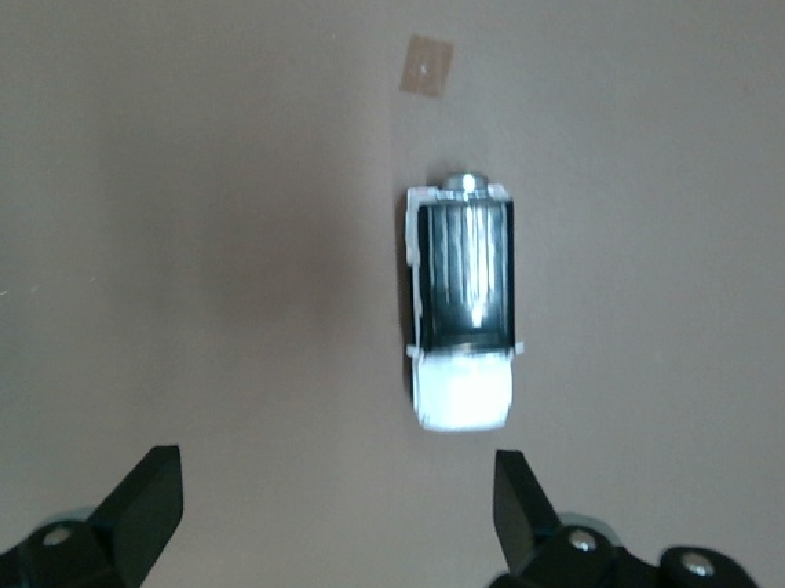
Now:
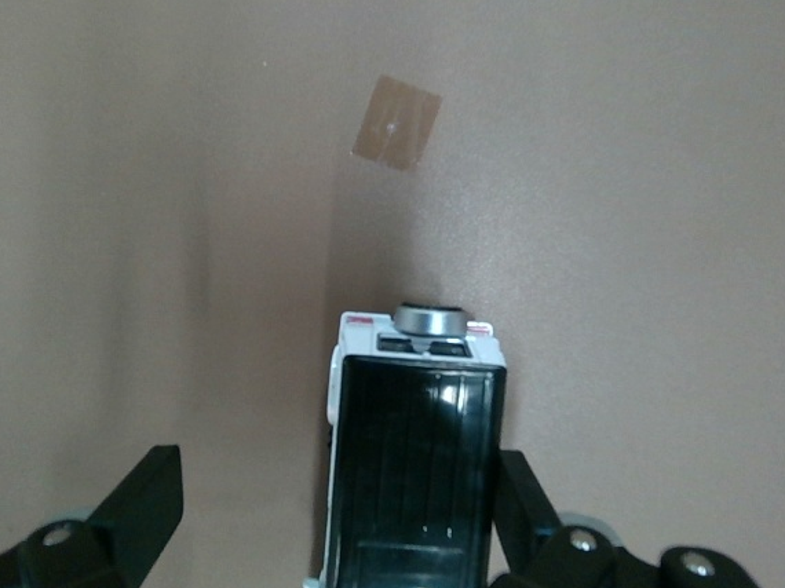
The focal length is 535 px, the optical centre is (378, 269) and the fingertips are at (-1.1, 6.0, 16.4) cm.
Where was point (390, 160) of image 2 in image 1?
[424, 91]
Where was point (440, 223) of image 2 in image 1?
[462, 130]
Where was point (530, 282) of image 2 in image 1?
[526, 162]
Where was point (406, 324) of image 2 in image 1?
[451, 186]
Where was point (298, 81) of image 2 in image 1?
[357, 46]
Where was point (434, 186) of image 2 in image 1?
[455, 106]
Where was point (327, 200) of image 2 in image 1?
[386, 124]
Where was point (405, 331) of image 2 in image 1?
[451, 189]
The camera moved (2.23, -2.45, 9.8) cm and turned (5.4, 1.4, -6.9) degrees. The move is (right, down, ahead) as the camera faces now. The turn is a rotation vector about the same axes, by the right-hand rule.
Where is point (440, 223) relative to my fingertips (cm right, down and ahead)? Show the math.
In image 1: (462, 130)
Lens distortion: small
With the camera's turn undone = (462, 130) rotated by (-5.4, -1.4, 6.9) degrees = (460, 193)
Shift in y = 193 - 223 = -30 px
Pixels from centre = 193 - 269 = -76 px
Depth = (focal length * move down - pixels from centre * move ahead) / shift = (535 * (-2.45) - (-76) * 9.8) / (-30) = (-1310.75 - (-744.8)) / (-30) = -565.95 / (-30) = 18.9 cm
Right of the camera = (x - centre x) * depth / focal length = (440 - 378) * 18.9 / 535 = 2.2 cm
Down from the camera = (y - centre y) * depth / focal length = (223 - 269) * 18.9 / 535 = -1.6 cm
From the fingertips = (right, down, depth) - fingertips = (2.2, -1.6, 18.9) - (-1.1, 6.0, 16.4) = (3.3, -7.6, 2.5) cm
Between the fingers? no
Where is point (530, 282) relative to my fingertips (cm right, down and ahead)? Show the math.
In image 1: (526, 162)
Lens distortion: small
With the camera's turn undone = (526, 162) rotated by (-5.4, -1.4, 6.9) degrees = (519, 231)
Shift in y = 231 - 282 = -51 px
Pixels from centre = 231 - 269 = -38 px
Depth = (focal length * move down - pixels from centre * move ahead) / shift = (535 * (-2.45) - (-38) * 9.8) / (-51) = (-1310.75 - (-372.4)) / (-51) = -938.35 / (-51) = 18.4 cm
Right of the camera = (x - centre x) * depth / focal length = (530 - 378) * 18.4 / 535 = 5.2 cm
Down from the camera = (y - centre y) * depth / focal length = (282 - 269) * 18.4 / 535 = 0.4 cm
From the fingertips = (right, down, depth) - fingertips = (5.2, 0.4, 18.4) - (-1.1, 6.0, 16.4) = (6.3, -5.6, 2.0) cm
Between the fingers? no
